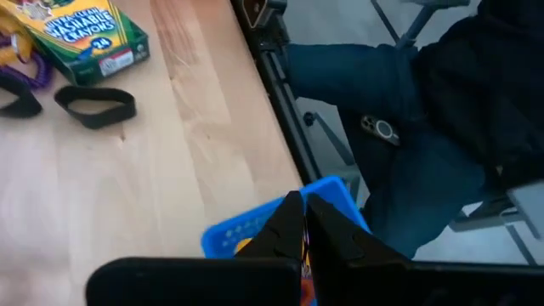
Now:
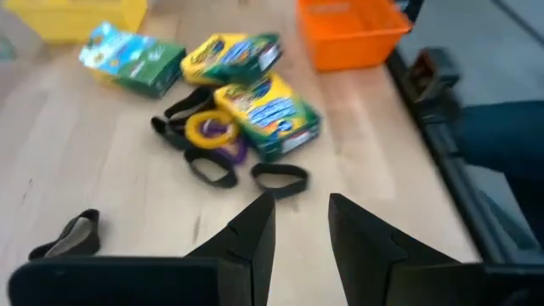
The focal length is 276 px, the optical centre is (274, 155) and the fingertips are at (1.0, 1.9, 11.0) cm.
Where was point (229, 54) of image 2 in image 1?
out of view
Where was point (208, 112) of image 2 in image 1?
out of view
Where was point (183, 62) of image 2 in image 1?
out of view
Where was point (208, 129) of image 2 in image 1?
out of view
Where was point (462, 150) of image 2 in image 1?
[288, 76]
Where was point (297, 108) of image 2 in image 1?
[117, 23]
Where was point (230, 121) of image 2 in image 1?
[18, 32]
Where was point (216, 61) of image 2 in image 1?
out of view
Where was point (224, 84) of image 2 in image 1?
out of view
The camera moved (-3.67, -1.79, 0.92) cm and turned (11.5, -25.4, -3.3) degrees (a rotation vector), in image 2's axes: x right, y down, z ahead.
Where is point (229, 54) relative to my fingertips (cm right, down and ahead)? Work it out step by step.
Match in image 1: out of view, so can't triangulate
Depth ≈ 30.9 cm
Right of the camera = (x - centre x) * depth / focal length = (229 - 274) * 30.9 / 276 = -5.0 cm
Down from the camera = (y - centre y) * depth / focal length = (54 - 155) * 30.9 / 276 = -11.3 cm
Offset = (right, down, depth) - fingertips = (-5.0, -11.3, 30.9) - (1.0, 1.9, 11.0) = (-6.0, -13.2, 19.9) cm
Between the fingers? no
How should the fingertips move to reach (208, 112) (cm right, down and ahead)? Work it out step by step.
Match in image 1: out of view, so can't triangulate
Depth ≈ 28.7 cm
Right of the camera = (x - centre x) * depth / focal length = (208 - 274) * 28.7 / 276 = -6.9 cm
Down from the camera = (y - centre y) * depth / focal length = (112 - 155) * 28.7 / 276 = -4.5 cm
Offset = (right, down, depth) - fingertips = (-6.9, -4.5, 28.7) - (1.0, 1.9, 11.0) = (-7.9, -6.4, 17.7) cm
Between the fingers? no
